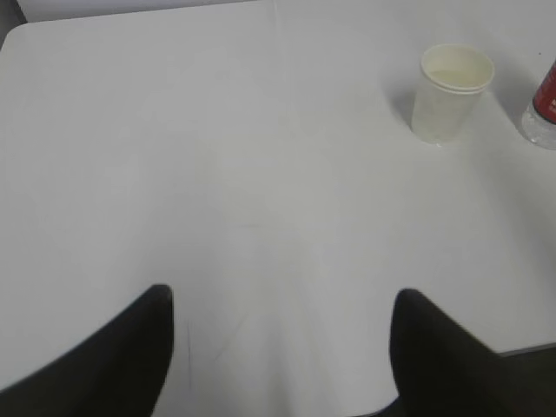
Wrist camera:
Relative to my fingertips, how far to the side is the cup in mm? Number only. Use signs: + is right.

151

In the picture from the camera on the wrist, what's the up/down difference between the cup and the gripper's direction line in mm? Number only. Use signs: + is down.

-23

